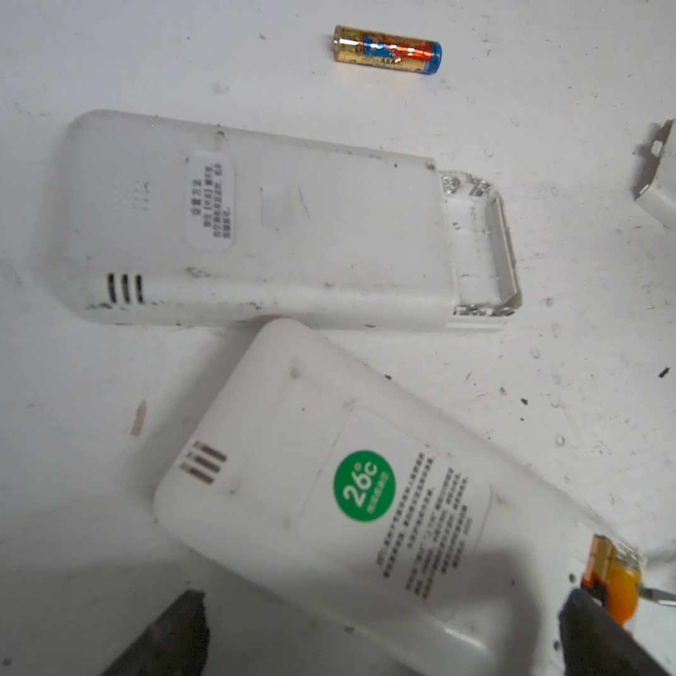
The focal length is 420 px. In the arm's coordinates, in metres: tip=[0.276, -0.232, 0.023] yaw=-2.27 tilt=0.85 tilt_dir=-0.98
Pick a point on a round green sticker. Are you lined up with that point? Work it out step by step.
Round green sticker: pixel (364, 482)
Spot straight below the gripper: (376, 612)
Error right in the picture ≈ -0.003 m
Error up in the picture ≈ 0.026 m
Picture right, in the arm's axes = (cos(yaw), sin(yaw)) = (cos(-2.27), sin(-2.27)) = (-0.644, -0.765)
Picture up, in the arm's axes = (-sin(yaw), cos(yaw)) = (0.765, -0.644)
Move = error right · picture right + error up · picture up = -0.003 · (-0.644, -0.765) + 0.026 · (0.765, -0.644) = (0.022, -0.014) m
Target = tip + move = (0.276, -0.232) + (0.022, -0.014) = (0.298, -0.246) m
Length of the move = √(0.022² + (-0.014)²) = 0.026 m
Lined up (within 0.02 m)? 0.026 ≥ 0.02, so no
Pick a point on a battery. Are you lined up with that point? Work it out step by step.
Battery: pixel (368, 48)
Spot straight below the gripper: (376, 612)
Error right in the picture ≈ -0.001 m
Error up in the picture ≈ 0.173 m
Picture right, in the arm's axes = (cos(yaw), sin(yaw)) = (cos(-2.27), sin(-2.27)) = (-0.644, -0.765)
Picture up, in the arm's axes = (-sin(yaw), cos(yaw)) = (0.765, -0.644)
Move = error right · picture right + error up · picture up = -0.001 · (-0.644, -0.765) + 0.173 · (0.765, -0.644) = (0.133, -0.111) m
Target = tip + move = (0.276, -0.232) + (0.133, -0.111) = (0.409, -0.343) m
Length of the move = √(0.133² + (-0.111)²) = 0.173 m
Lined up (within 0.02 m)? 0.173 ≥ 0.02, so no
